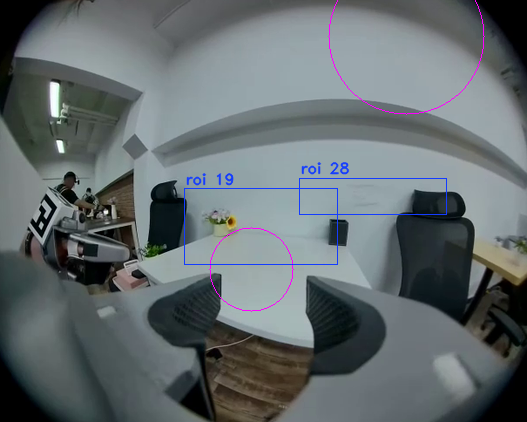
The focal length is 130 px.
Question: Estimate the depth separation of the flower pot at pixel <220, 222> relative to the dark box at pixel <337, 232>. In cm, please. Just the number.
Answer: 18.6

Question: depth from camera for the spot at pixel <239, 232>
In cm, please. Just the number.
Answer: 88.0

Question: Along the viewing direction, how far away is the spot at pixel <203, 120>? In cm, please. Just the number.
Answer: 70.9

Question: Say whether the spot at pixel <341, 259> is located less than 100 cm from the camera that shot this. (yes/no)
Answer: yes

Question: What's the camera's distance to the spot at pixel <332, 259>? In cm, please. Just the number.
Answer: 45.4

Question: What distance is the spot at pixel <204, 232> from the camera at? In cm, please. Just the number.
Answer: 99.4

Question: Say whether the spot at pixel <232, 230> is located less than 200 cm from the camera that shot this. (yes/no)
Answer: yes

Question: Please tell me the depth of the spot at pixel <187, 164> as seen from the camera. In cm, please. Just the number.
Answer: 98.8

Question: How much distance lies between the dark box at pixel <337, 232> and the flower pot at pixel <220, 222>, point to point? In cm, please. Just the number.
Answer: 63.7

